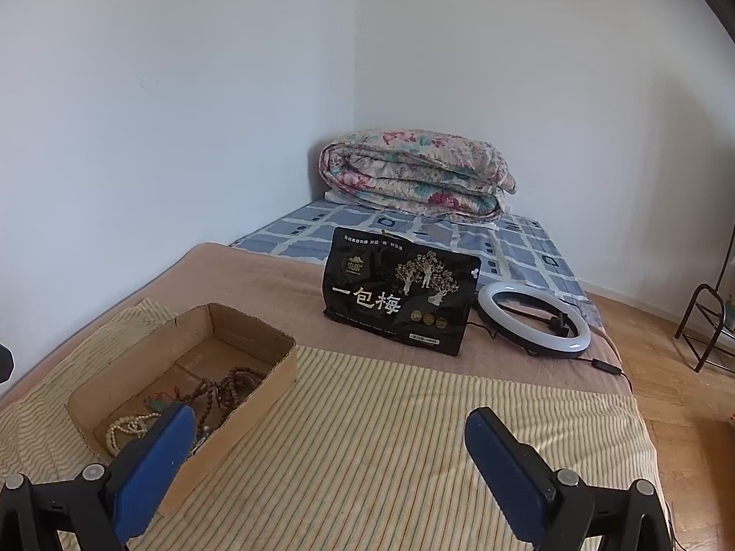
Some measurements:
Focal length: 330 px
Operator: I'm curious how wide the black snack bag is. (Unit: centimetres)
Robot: 15.2
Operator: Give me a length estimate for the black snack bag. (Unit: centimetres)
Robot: 23.2
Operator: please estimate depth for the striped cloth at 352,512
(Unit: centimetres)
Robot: 26.7
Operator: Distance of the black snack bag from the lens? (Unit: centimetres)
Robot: 48.7
